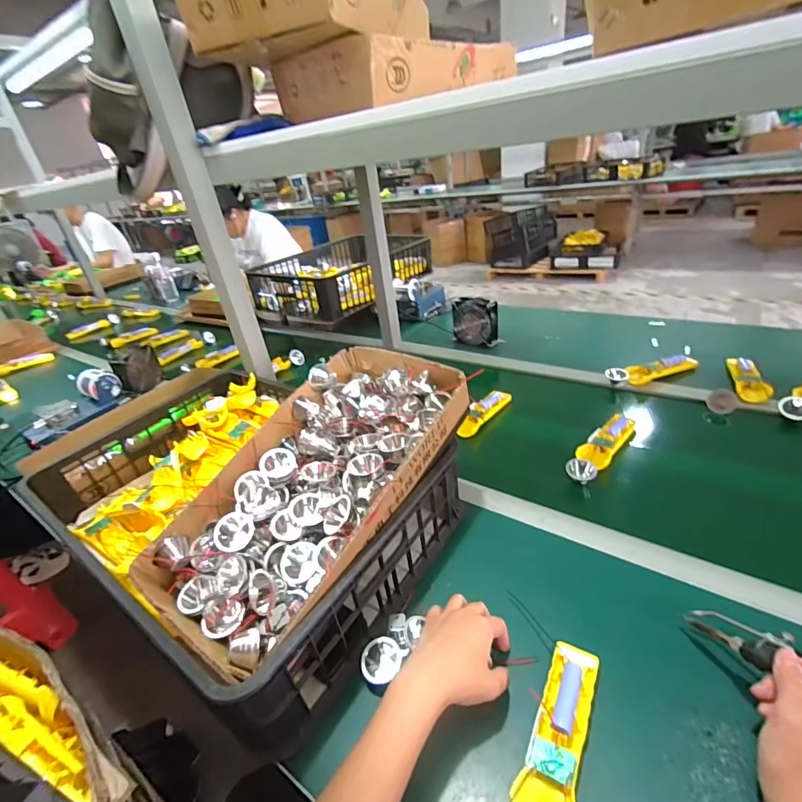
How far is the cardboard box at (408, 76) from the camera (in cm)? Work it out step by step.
Edge pixels: (278, 97), (511, 45)
True span ~ 39.2 cm
Span in pixels = sqrt((511 - 278)**2 + (97 - 45)**2) = 239 px
Focal length ~ 420 px
Distance from the camera = focal length * true span / span in pixels = 420 * 39.2 / 239 = 68.9 cm
